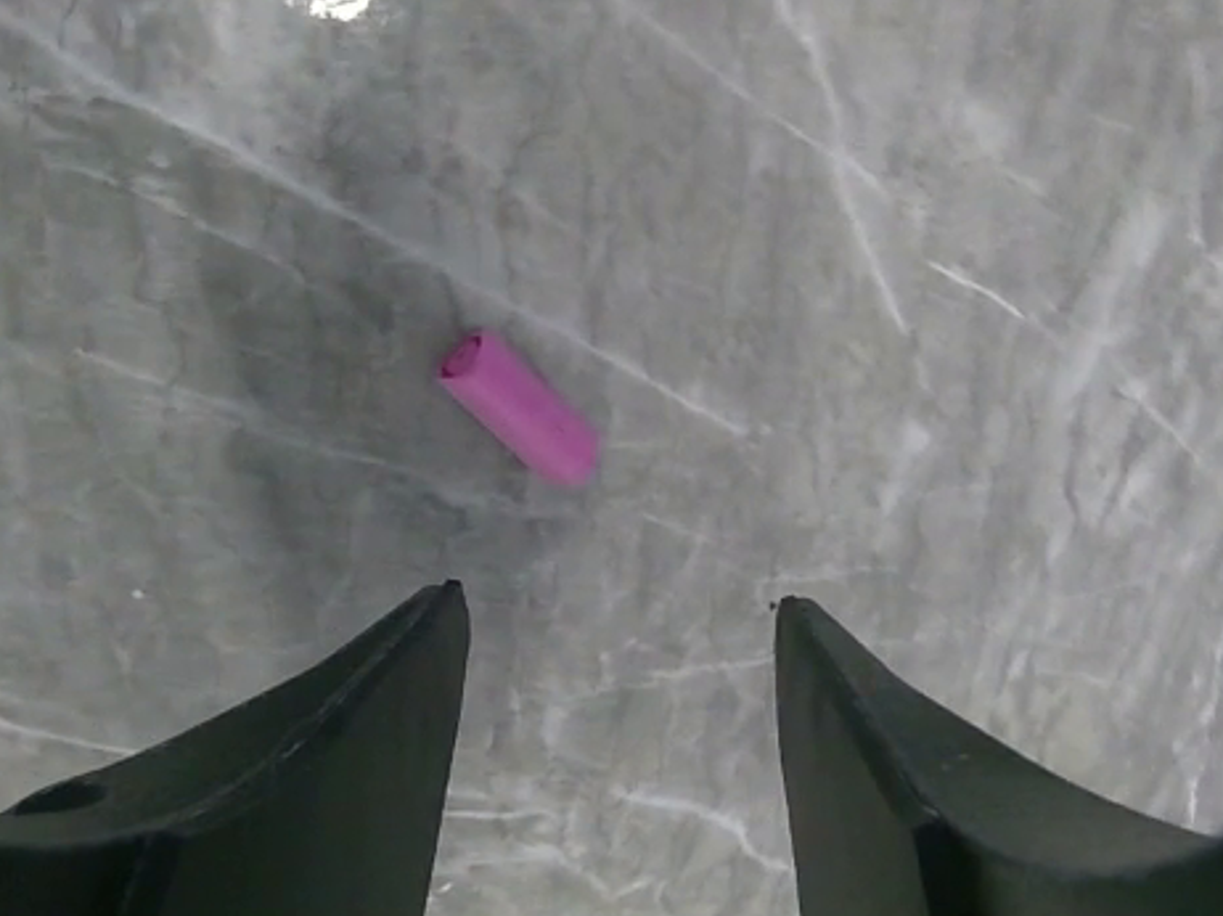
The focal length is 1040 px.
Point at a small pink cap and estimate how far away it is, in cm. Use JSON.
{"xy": [491, 379], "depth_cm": 17.6}
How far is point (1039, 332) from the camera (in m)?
0.231
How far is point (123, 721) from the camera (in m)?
0.185
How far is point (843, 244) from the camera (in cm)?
19.9
